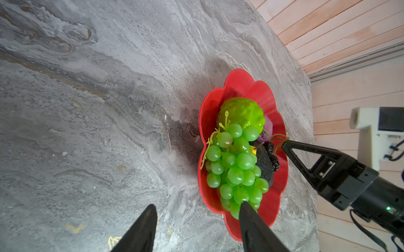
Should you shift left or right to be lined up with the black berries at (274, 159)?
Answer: Right
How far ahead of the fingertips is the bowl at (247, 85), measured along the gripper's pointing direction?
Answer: 7.9 inches
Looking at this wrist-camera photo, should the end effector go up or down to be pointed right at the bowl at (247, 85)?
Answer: Up
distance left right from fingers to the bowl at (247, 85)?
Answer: 3.6 inches right
